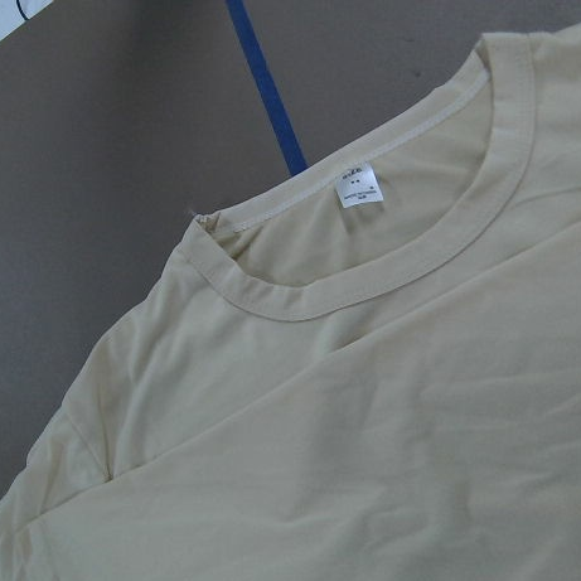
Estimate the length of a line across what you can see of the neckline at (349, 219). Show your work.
Physical size ~ 17.5 cm
Opposite edges: (226, 298), (534, 103)
Apparent size = sqrt((534 - 226)**2 + (298 - 103)**2) = 365 px
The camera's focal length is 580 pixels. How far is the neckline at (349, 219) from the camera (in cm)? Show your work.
Distance from the camera = focal length * physical size / apparent size = 580 * 17.5 / 365 = 27.8 cm
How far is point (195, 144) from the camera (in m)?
0.354
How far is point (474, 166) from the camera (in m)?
0.276
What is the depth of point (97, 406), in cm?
33.2
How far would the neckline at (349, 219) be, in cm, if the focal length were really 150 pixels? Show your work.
Distance from the camera = focal length * physical size / apparent size = 150 * 17.5 / 365 = 7.2 cm
